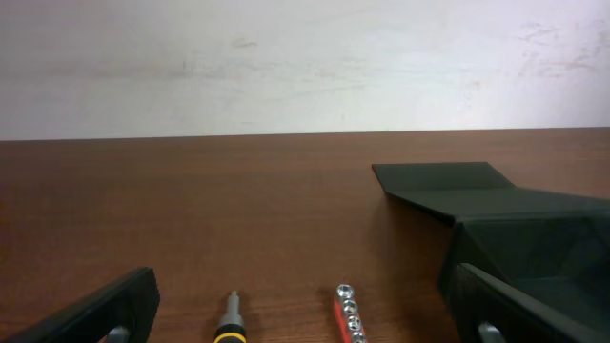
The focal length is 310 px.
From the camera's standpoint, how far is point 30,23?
52.2 cm

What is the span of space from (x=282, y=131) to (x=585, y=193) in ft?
1.72

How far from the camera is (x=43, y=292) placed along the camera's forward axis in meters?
0.30

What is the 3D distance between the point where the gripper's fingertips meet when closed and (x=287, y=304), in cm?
21.8

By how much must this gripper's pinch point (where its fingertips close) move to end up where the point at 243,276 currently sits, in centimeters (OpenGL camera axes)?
(-6.4, -7.5, -22.7)

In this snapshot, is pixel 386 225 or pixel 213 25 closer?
pixel 386 225

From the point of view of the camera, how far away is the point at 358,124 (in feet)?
2.16

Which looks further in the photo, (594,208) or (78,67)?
(78,67)

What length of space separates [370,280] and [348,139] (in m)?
0.36

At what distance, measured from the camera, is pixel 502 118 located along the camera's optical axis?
67.7cm

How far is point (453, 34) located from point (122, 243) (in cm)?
64.5

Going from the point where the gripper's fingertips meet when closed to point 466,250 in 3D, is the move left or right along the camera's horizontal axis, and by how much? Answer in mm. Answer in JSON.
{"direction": "right", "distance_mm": 141}

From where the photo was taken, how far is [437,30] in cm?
57.9

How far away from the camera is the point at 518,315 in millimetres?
66

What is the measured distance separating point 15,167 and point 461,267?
0.69 metres

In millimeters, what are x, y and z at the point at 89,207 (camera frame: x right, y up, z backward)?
(-301, -49, -426)

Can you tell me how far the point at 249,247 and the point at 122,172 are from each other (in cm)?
29.1

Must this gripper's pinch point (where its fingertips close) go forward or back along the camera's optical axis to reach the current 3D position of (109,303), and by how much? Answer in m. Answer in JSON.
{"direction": "back", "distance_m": 0.023}

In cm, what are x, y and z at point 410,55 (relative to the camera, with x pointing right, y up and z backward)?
(20.2, 22.6, -59.6)

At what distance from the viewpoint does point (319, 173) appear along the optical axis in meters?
0.51

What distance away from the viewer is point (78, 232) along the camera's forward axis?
379mm

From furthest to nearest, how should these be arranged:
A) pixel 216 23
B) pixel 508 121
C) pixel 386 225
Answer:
1. pixel 508 121
2. pixel 216 23
3. pixel 386 225

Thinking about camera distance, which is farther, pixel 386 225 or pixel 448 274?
pixel 386 225

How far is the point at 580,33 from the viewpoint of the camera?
23.72 inches

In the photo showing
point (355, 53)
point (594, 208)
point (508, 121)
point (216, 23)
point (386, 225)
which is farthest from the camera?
point (508, 121)

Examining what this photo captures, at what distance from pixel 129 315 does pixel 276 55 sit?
1.839 feet

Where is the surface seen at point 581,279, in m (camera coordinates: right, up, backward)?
(0.281, -0.109, -0.312)
